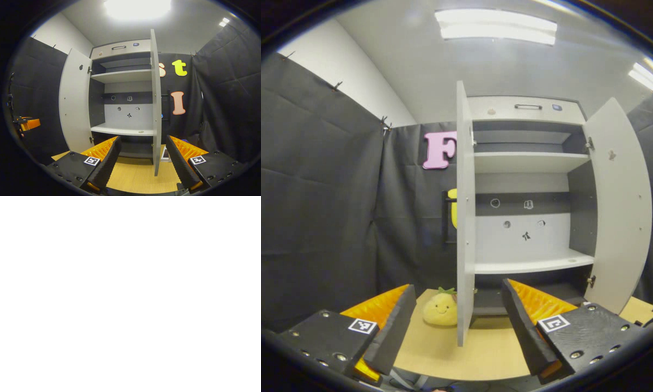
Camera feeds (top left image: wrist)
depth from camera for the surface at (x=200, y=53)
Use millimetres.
757 mm
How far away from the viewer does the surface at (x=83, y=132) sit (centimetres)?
52.2 cm
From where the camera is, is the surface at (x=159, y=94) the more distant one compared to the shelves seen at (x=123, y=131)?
Nope
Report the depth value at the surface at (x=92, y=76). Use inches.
25.4 in
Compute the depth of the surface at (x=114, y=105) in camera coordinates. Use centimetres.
86.2 cm
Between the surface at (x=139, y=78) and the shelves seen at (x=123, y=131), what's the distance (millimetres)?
482 mm
